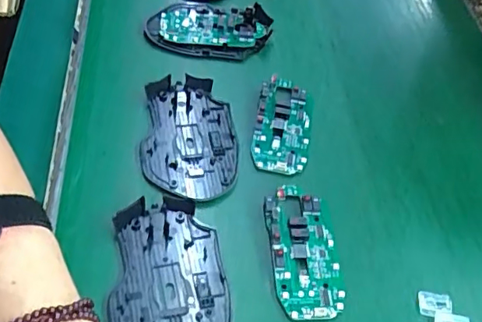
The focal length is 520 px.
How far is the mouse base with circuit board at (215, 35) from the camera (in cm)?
48.9
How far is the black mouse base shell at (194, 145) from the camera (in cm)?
41.2
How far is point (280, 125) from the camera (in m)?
0.423
